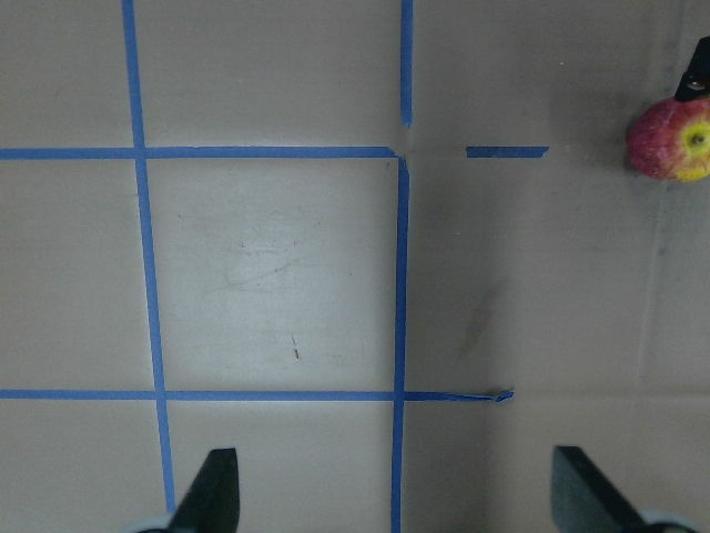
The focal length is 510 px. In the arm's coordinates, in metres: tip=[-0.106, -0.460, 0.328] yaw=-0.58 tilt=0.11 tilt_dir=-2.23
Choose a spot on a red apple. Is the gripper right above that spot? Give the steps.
Red apple: pixel (669, 139)
Spot straight below the gripper: (374, 254)
Offset right in the picture ≈ 0.235 m
Offset up in the picture ≈ 0.104 m
Picture right, in the arm's axes = (cos(yaw), sin(yaw)) = (cos(-0.58), sin(-0.58)) = (0.836, -0.548)
Picture up, in the arm's axes = (-sin(yaw), cos(yaw)) = (0.548, 0.836)
Move = offset right × picture right + offset up × picture up = 0.235 × (0.836, -0.548) + 0.104 × (0.548, 0.836) = (0.253, -0.042) m
Target = tip + move = (-0.106, -0.460) + (0.253, -0.042) = (0.147, -0.502) m
Distance to move = √(0.253² + (-0.042)²) = 0.256 m
Lined up (within 0.02 m)? 0.256 ≥ 0.02, so no
